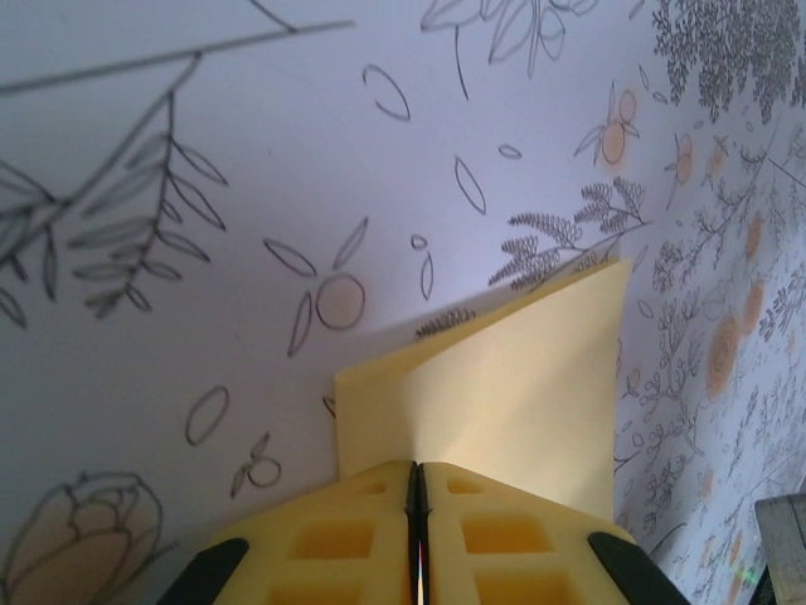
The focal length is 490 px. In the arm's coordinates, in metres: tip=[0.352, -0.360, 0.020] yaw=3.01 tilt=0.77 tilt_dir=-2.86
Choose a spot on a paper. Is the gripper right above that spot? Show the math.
Paper: at (505, 397)
Going straight down, the gripper lands at: (408, 478)
Gap right in the image ≈ 0.028 m
Gap up in the image ≈ 0.011 m
Image right, in the arm's axes = (cos(yaw), sin(yaw)) = (cos(3.01), sin(3.01)) = (-0.991, 0.131)
Image up, in the arm's axes = (-sin(yaw), cos(yaw)) = (-0.131, -0.991)
Move = gap right · image right + gap up · image up = 0.028 · (-0.991, 0.131) + 0.011 · (-0.131, -0.991) = (-0.029, -0.007) m
New position = tip + move = (0.352, -0.360) + (-0.029, -0.007) = (0.323, -0.367) m
Distance to move = √((-0.029)² + (-0.007)²) = 0.030 m
Lined up (within 0.02 m)? 0.030 ≥ 0.02, so no
